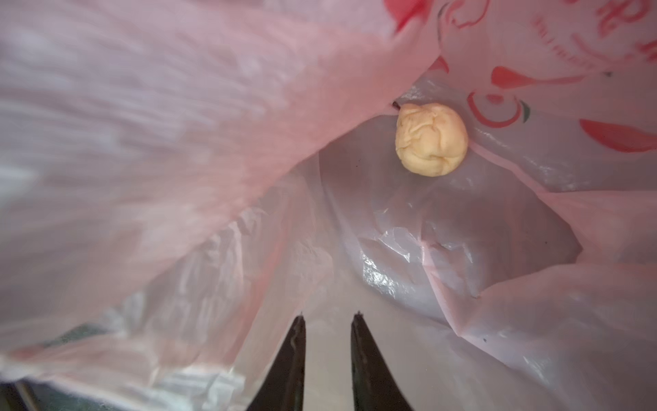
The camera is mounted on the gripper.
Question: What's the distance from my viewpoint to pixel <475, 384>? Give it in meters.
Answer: 0.212 m

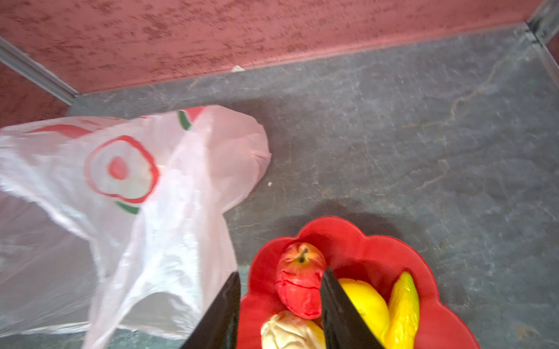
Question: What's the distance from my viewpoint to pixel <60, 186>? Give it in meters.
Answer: 0.152 m

